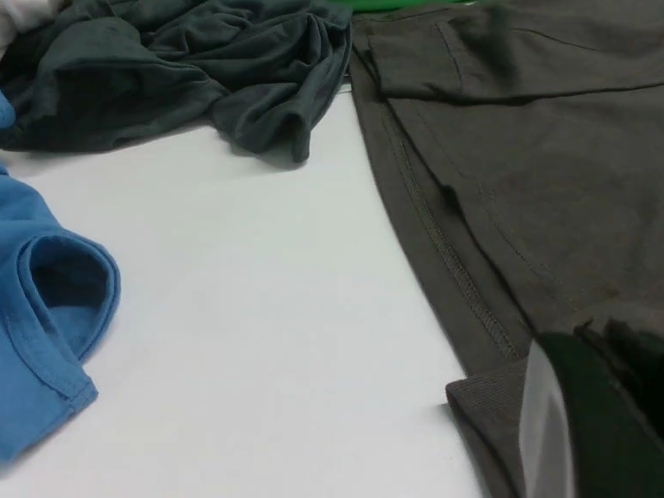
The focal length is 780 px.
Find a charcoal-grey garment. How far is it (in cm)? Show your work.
Pixel: (224, 49)
Edges: (4, 56), (345, 71)
Span in the image = √((345 - 4)² + (71 - 56)²) = 341 px
Actual span ≈ 23.6 cm
Depth = focal length · actual span / span in the image = 780 · 23.6 / 341 = 54.0 cm
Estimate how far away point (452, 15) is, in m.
0.62
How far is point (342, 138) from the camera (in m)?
0.50
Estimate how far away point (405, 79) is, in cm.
54.2
